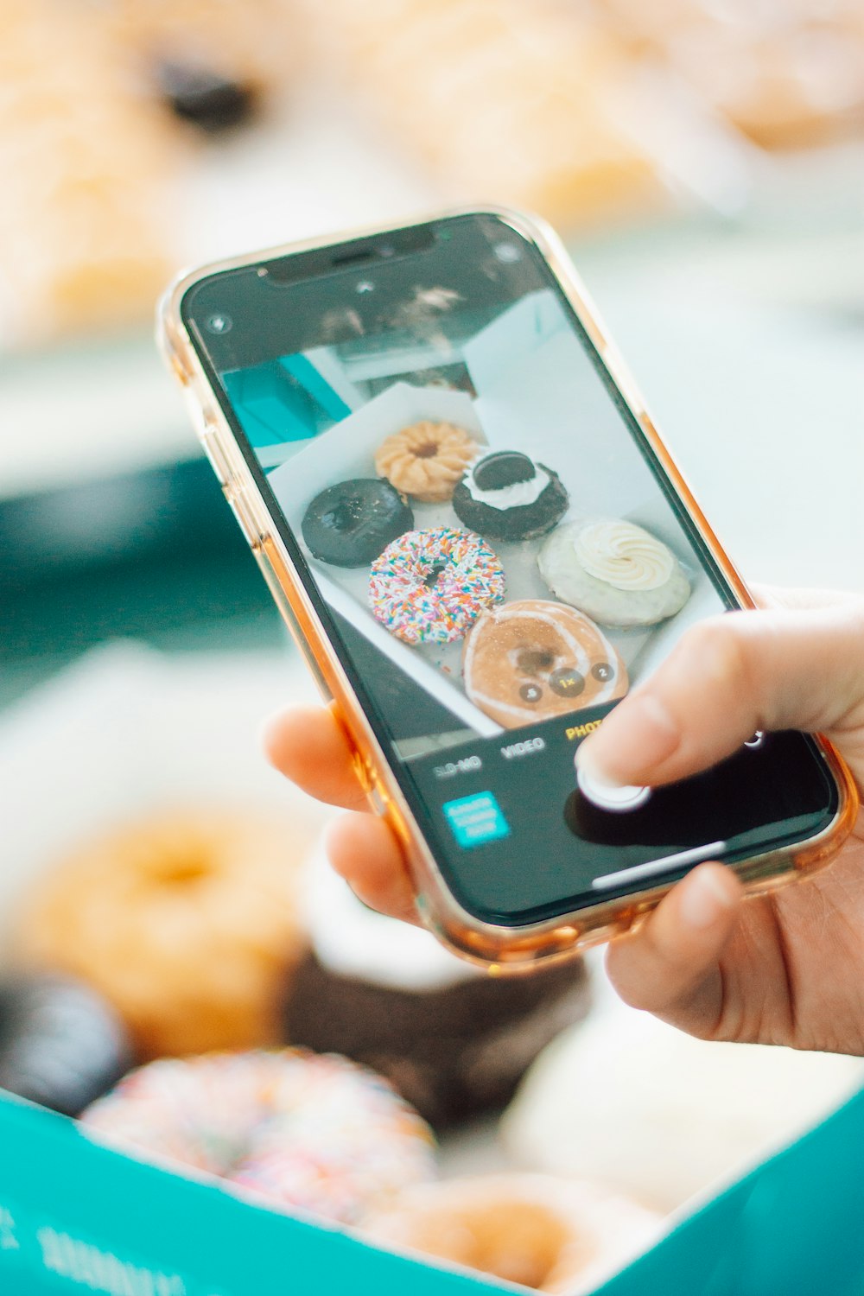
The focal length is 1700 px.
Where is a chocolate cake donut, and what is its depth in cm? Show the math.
Location: (420, 1007)
Opposite edges: (306, 956), (534, 1057)
Apparent size = sqrt((534 - 306)^2 + (1057 - 956)^2) = 249 px
Physical size: about 7.4 cm
Depth = focal length * physical size / apparent size = 1700 * 7.4 / 249 = 50.5 cm
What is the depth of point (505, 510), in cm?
39.1
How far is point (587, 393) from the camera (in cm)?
40.7
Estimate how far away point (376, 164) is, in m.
0.658
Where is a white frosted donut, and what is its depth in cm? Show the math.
Location: (274, 1127)
Opposite edges: (95, 1103), (431, 1155)
Apparent size = sqrt((431 - 95)^2 + (1155 - 1103)^2) = 340 px
Physical size: about 9.4 cm
Depth = focal length * physical size / apparent size = 1700 * 9.4 / 340 = 47.0 cm
